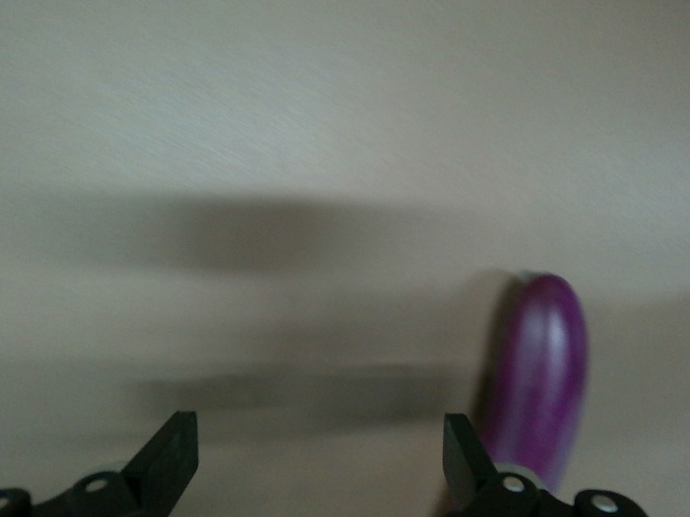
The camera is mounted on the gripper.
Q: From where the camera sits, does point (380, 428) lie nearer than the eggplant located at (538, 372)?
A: no
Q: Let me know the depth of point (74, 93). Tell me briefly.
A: 153 millimeters or so.
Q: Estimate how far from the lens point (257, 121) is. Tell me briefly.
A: 167 millimeters, roughly.
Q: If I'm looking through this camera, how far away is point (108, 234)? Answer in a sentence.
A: It's about 164 millimeters away.
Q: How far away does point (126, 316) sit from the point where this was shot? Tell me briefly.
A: About 172 millimeters from the camera.
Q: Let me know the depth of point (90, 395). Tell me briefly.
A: About 175 millimeters.
